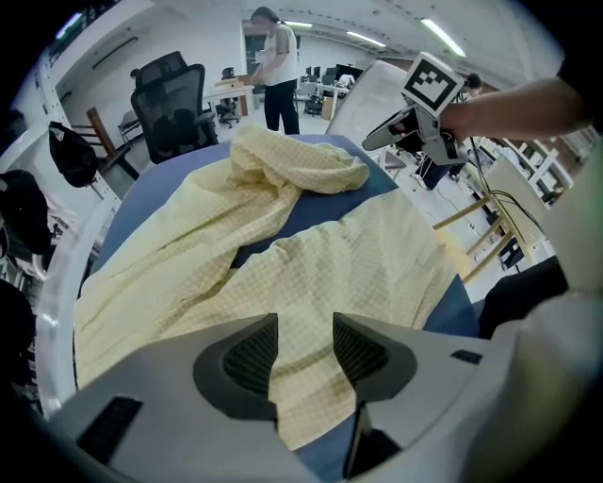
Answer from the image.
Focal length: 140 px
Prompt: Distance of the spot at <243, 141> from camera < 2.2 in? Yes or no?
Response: No.

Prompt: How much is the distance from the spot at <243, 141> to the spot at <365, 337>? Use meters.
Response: Just about 0.216 m.

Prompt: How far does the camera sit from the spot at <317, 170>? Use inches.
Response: That's 6.8 in.

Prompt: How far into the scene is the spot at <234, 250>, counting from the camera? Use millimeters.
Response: Roughly 134 mm from the viewpoint.

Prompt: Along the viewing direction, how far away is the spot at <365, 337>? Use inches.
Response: About 2.8 in.

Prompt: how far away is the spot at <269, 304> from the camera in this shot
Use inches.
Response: It's 4.7 in away.

